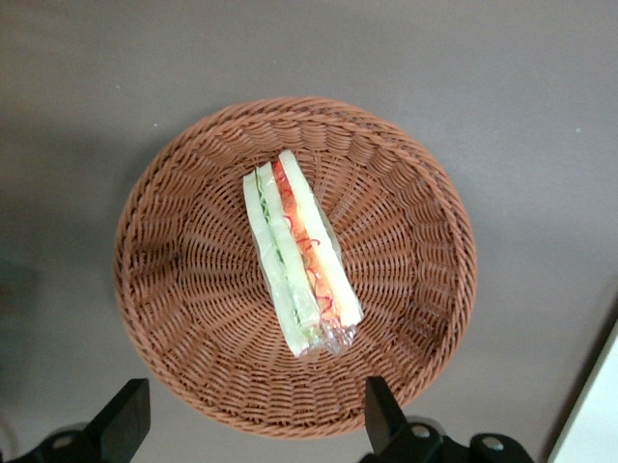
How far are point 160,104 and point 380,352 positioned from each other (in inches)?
11.68

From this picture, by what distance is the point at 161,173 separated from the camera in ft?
0.897

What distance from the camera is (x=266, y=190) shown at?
282 mm

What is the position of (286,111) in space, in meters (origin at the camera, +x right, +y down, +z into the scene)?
(-0.018, -0.089, 0.265)

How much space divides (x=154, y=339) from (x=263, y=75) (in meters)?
0.240

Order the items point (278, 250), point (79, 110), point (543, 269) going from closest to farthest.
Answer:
point (278, 250) < point (79, 110) < point (543, 269)

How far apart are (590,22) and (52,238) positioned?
49.9cm

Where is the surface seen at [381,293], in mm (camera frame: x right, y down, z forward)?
(64, 52, 343)

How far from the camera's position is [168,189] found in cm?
29.0

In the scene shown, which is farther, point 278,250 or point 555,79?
point 555,79

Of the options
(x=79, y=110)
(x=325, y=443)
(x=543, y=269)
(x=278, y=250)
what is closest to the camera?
(x=278, y=250)

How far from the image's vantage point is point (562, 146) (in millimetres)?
329

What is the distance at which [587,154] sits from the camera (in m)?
0.332

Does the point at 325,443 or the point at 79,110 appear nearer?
the point at 79,110

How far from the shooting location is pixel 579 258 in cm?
35.5

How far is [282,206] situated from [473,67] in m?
0.203

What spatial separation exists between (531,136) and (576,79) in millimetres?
57

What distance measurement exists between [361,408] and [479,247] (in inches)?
7.23

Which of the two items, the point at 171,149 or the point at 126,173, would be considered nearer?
the point at 171,149

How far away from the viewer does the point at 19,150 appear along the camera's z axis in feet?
1.054

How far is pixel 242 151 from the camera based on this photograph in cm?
30.4

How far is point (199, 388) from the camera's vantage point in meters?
0.330

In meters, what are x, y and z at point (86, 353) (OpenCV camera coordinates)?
(-0.223, 0.116, 0.368)
